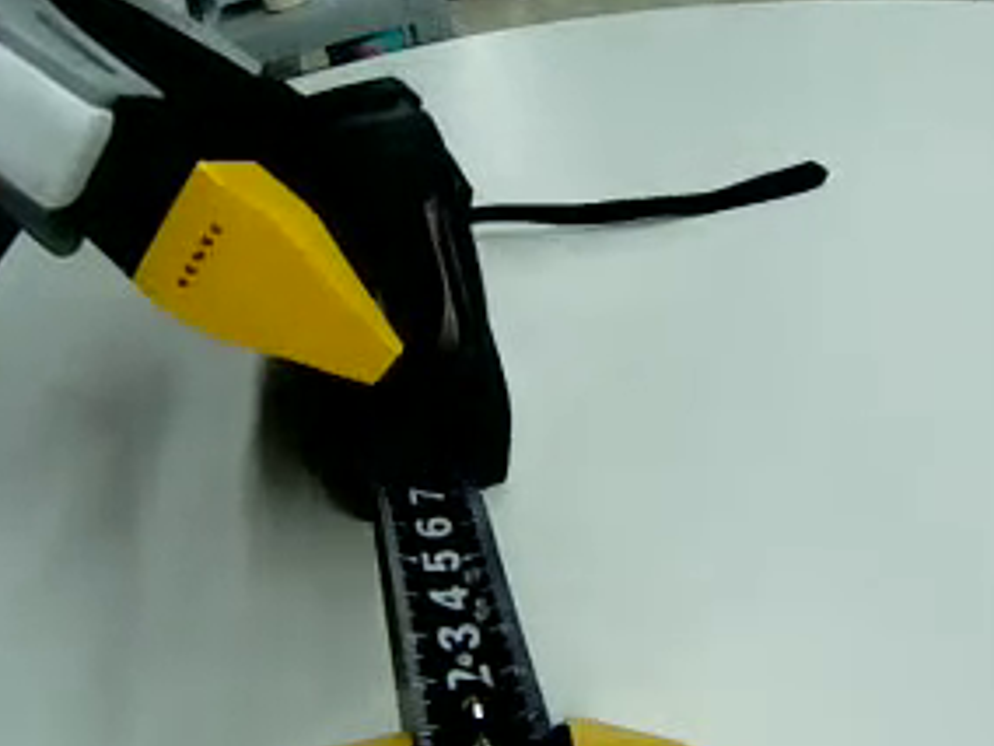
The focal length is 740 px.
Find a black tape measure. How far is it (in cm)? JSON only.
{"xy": [474, 712], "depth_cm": 11.6}
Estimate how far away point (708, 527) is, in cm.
16.1
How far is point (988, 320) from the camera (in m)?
0.20
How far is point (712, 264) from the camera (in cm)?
23.9
